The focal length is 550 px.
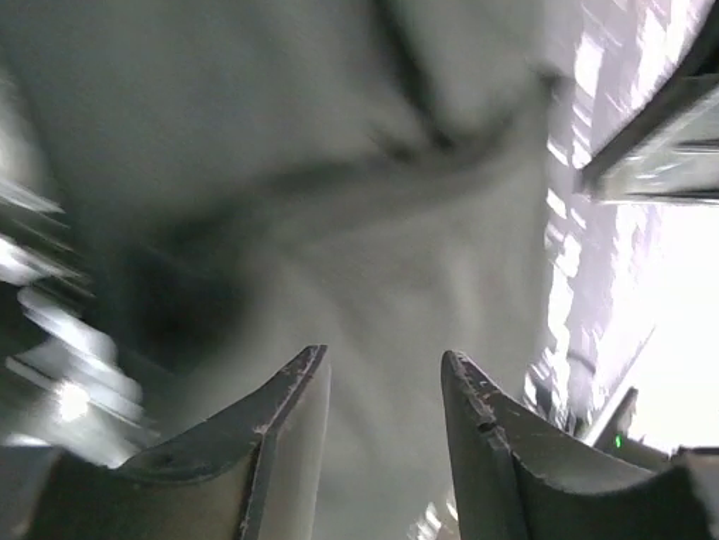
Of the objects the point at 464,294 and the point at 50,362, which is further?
the point at 464,294

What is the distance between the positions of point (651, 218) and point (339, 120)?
0.420m

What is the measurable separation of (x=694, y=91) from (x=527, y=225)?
94mm

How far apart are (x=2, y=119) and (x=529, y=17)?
20.5 cm

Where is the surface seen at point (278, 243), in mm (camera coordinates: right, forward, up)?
(-23, 160, 7)

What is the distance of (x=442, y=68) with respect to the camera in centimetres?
19.9

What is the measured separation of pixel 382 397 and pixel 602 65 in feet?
0.750

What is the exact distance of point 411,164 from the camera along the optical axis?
0.198 m

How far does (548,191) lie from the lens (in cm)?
29.2

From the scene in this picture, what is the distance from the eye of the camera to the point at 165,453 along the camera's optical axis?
78 millimetres

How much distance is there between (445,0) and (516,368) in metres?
0.210

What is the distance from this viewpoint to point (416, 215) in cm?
20.7

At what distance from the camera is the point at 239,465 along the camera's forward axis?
70mm

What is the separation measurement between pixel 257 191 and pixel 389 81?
2.40 inches

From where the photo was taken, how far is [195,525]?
0.168 feet

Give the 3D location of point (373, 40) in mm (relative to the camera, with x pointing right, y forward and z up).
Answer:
(4, 169, 69)

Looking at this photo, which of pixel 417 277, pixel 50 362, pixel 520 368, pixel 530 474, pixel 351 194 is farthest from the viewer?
pixel 520 368

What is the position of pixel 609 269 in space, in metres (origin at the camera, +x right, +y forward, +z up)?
(0.199, 0.425, 0.001)

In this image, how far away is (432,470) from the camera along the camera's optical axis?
27.7cm

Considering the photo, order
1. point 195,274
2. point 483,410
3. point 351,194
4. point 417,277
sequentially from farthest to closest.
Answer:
point 417,277 → point 351,194 → point 195,274 → point 483,410

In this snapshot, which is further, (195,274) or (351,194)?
(351,194)

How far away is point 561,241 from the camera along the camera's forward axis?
1.071 feet

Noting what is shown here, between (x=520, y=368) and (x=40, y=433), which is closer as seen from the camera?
(x=40, y=433)
